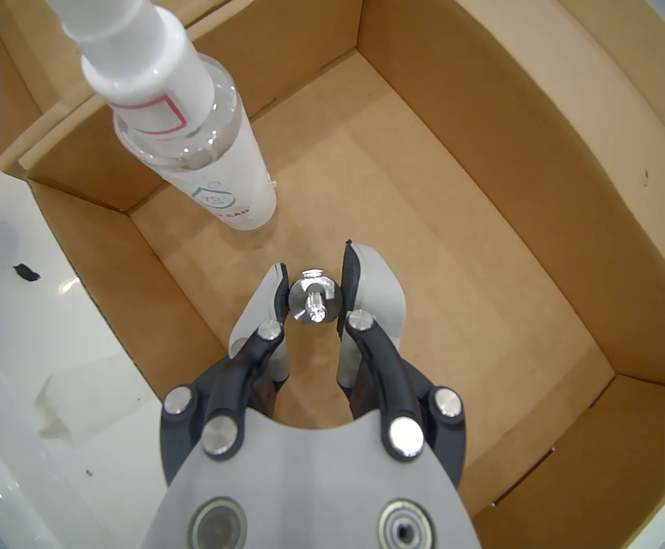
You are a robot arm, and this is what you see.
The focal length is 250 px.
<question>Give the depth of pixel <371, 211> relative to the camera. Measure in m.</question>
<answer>0.166 metres</answer>
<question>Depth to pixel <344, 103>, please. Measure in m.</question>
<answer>0.172 metres</answer>
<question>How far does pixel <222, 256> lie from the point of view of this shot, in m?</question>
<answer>0.162 metres</answer>
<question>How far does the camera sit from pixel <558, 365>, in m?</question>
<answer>0.160 metres</answer>
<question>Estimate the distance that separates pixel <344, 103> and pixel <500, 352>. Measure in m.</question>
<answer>0.201 metres</answer>
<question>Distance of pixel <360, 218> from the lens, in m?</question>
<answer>0.166 metres</answer>
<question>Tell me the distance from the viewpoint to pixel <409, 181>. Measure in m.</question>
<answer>0.168 metres</answer>
